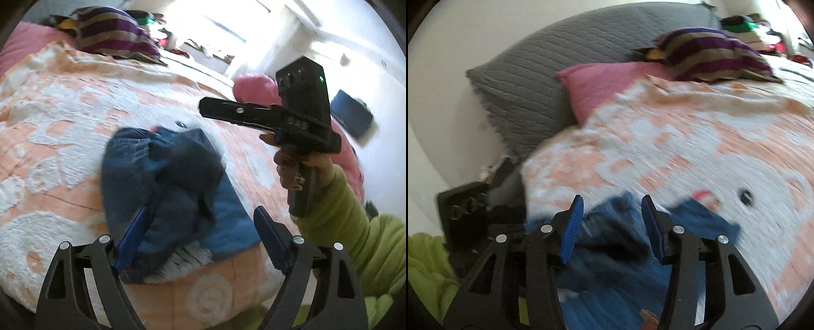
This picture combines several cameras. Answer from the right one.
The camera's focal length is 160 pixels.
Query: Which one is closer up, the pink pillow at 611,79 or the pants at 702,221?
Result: the pants
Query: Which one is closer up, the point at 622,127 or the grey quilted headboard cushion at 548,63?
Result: the point at 622,127
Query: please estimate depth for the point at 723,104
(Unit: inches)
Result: 13.3 inches
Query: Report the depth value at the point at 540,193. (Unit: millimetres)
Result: 390 millimetres
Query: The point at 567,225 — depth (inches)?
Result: 3.3 inches
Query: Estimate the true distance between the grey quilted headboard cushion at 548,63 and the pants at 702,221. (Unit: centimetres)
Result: 81.7 centimetres
